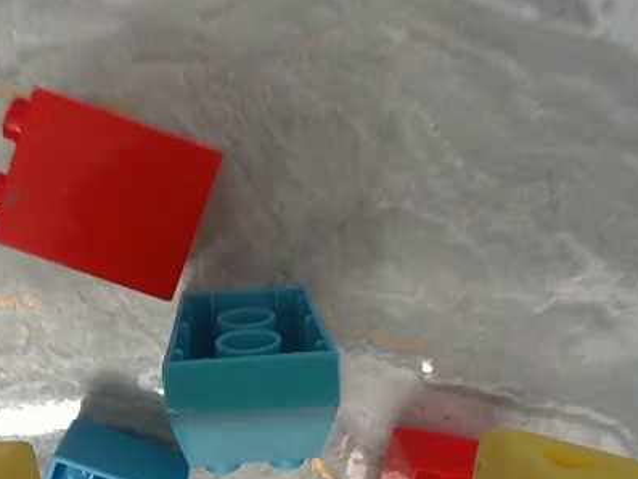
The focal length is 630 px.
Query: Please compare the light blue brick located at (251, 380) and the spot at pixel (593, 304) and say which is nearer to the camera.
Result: light blue brick located at (251, 380)
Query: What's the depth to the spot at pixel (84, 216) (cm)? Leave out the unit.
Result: 11.8
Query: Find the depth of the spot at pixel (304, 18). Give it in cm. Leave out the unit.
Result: 14.7
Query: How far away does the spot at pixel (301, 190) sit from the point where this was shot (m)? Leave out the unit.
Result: 0.155
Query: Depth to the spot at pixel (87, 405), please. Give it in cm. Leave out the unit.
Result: 15.7
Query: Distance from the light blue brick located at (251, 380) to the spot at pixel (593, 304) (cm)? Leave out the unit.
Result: 10.2
